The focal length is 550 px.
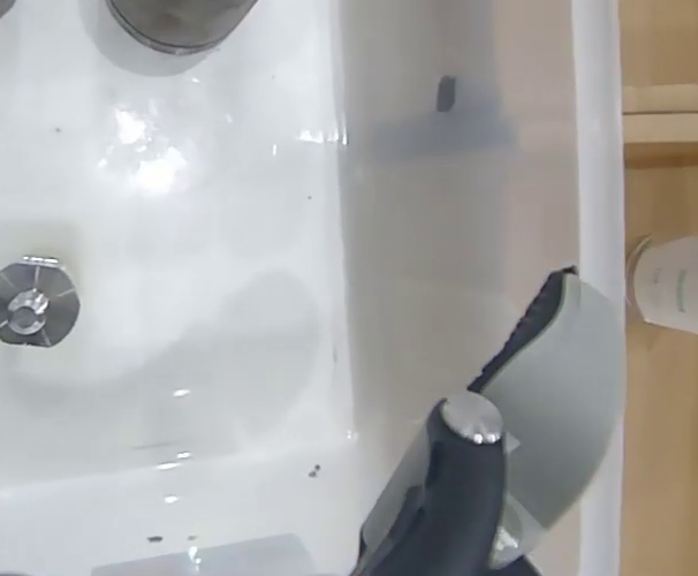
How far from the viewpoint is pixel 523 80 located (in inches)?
5.45

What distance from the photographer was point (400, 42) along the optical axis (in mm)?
178

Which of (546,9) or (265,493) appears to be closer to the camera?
(546,9)

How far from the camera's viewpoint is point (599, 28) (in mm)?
125

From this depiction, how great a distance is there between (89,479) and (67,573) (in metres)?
0.038

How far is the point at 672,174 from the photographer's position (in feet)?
0.889

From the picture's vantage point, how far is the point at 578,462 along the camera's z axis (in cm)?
9.9

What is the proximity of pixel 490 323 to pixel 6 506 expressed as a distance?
0.171 m

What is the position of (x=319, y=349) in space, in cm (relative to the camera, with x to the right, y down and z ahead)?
(-1.3, 2.4, 21.6)

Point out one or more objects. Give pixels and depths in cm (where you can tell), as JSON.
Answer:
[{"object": "clear plastic bin", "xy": [597, 14]}, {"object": "small steel disc", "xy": [30, 302], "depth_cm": 12.3}]

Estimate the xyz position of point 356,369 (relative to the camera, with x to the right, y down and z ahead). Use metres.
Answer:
(0.001, 0.031, 0.222)

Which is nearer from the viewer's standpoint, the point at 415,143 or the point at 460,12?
the point at 460,12

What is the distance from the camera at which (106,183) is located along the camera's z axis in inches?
6.81

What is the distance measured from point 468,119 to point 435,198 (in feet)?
0.085

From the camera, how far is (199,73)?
0.181 metres

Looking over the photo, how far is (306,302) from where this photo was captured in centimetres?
21.1

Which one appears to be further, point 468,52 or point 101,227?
point 101,227

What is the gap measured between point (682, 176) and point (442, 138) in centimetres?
15.8
